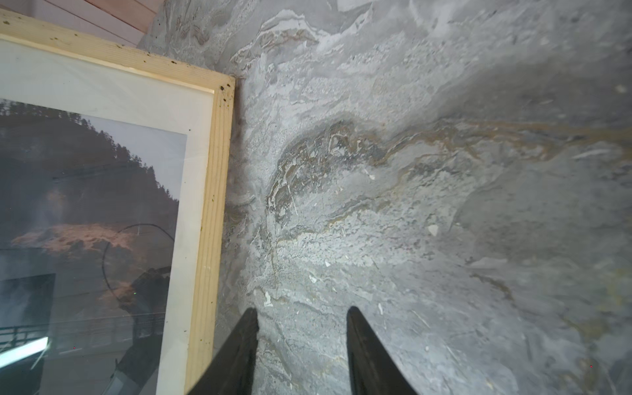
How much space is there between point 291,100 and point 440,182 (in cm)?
13.3

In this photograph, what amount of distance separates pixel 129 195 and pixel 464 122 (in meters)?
0.27

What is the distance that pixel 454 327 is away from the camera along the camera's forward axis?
119 mm

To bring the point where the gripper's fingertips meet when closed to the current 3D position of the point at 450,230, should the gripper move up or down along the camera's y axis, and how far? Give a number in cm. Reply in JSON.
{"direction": "up", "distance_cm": 3.1}

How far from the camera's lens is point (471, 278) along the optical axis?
0.12 m

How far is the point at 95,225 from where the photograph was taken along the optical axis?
0.20 metres

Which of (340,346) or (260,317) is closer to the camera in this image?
(340,346)

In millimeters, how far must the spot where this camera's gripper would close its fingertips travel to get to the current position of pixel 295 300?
100

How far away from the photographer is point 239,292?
23.8cm

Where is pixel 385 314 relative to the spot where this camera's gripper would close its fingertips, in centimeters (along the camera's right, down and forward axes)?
(5.5, 2.2, 4.7)

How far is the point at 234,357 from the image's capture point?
67mm

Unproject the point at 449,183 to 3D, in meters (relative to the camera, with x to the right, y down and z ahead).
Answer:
(0.082, -0.005, 0.122)

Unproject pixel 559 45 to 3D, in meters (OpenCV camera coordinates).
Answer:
(0.114, -0.061, 0.098)

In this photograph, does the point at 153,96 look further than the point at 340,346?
Yes

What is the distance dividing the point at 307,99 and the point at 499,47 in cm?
12.0

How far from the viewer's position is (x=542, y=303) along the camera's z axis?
0.10 meters

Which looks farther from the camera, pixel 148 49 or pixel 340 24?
pixel 148 49

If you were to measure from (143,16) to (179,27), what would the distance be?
0.487ft

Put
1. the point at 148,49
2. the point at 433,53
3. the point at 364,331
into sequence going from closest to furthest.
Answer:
the point at 364,331 < the point at 433,53 < the point at 148,49

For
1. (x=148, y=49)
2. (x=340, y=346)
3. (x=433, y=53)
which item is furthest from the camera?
(x=148, y=49)

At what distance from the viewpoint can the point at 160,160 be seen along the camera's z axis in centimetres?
21.7

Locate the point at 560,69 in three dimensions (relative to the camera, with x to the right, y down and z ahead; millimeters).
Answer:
(114, -51, 97)

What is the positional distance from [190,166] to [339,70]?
165 millimetres

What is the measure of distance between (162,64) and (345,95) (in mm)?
182

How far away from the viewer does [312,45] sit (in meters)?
0.18

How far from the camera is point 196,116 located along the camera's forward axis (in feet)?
0.76

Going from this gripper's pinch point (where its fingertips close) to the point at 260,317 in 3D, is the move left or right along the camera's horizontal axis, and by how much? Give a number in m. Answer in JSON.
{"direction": "left", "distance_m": 0.039}
